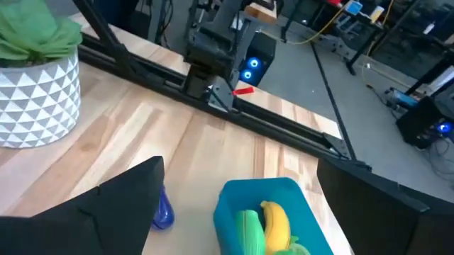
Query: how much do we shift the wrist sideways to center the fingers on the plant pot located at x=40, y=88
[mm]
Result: 219 mm to the left
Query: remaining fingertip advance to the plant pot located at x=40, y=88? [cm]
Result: about 16 cm
